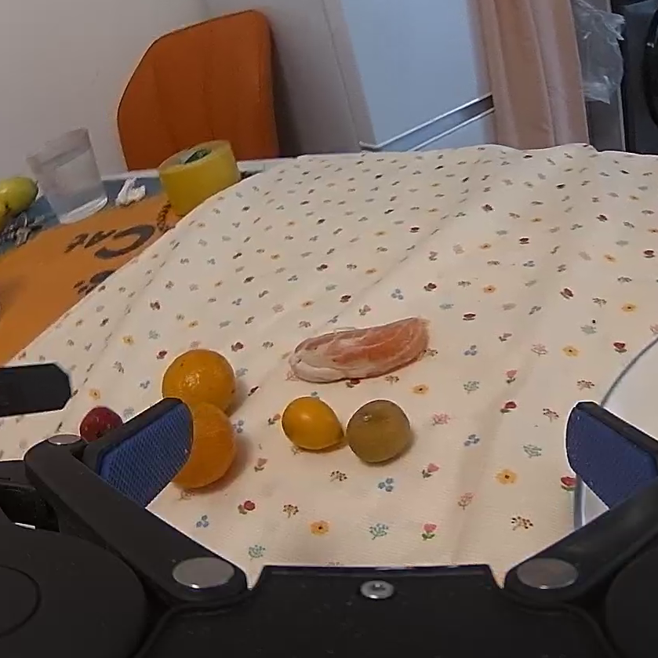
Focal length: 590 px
Drawing a vertical divider line midway between the peeled pomelo segment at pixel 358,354 and the small orange fruit at pixel 213,441, which side of it is the peeled pomelo segment on, right or left?
[A] left
[B] right
Answer:
[B]
Which way would you flick the peeled pomelo segment, left or right from the camera's view, to widen its gap to the small orange fruit at pixel 213,441?
[A] left
[B] right
Answer:
[B]
